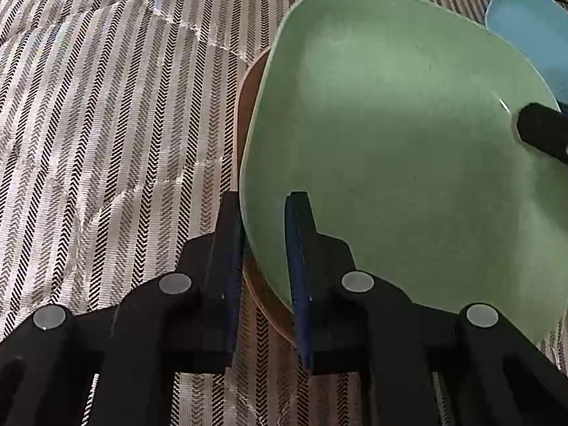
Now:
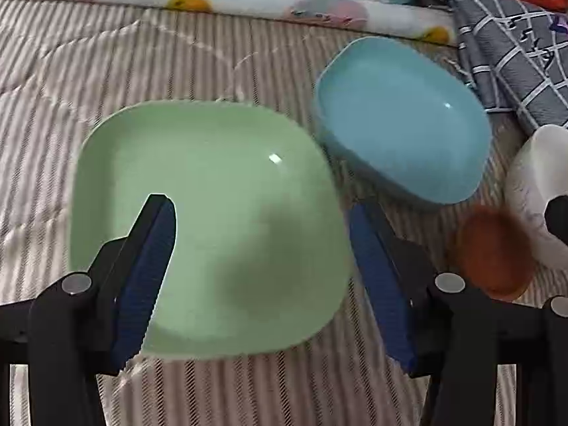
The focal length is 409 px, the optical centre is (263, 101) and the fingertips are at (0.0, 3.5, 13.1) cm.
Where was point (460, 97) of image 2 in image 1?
out of view
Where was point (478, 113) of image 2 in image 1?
out of view
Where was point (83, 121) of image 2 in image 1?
[214, 45]
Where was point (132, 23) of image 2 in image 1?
out of view
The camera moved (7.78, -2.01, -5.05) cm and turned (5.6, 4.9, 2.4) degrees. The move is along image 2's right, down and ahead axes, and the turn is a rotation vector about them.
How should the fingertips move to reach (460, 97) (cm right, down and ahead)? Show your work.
In image 1: out of view, so can't triangulate
Estimated depth ≈ 32.8 cm
Right of the camera ≈ 17.3 cm
Down from the camera ≈ -0.3 cm
Offset = (right, down, depth) − fingertips = (17.3, -0.3, 32.8) − (0.0, 3.5, 13.1) = (17.3, -3.8, 19.7) cm
Between the fingers? no
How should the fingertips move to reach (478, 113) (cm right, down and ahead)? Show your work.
In image 1: out of view, so can't triangulate
Estimated depth ≈ 31.5 cm
Right of the camera ≈ 18.4 cm
Down from the camera ≈ 1.1 cm
Offset = (right, down, depth) − fingertips = (18.4, 1.1, 31.5) − (0.0, 3.5, 13.1) = (18.4, -2.4, 18.4) cm
Between the fingers? no
